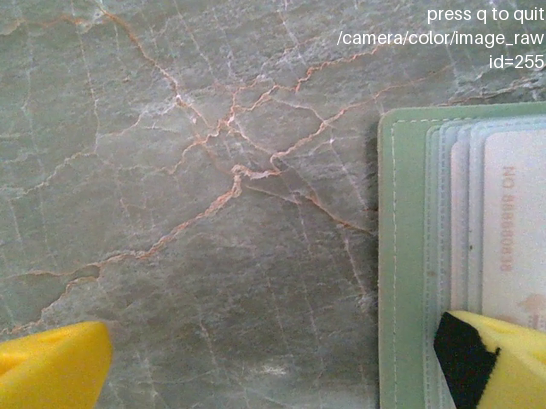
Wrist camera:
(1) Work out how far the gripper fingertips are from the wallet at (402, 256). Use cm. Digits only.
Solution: 4.3
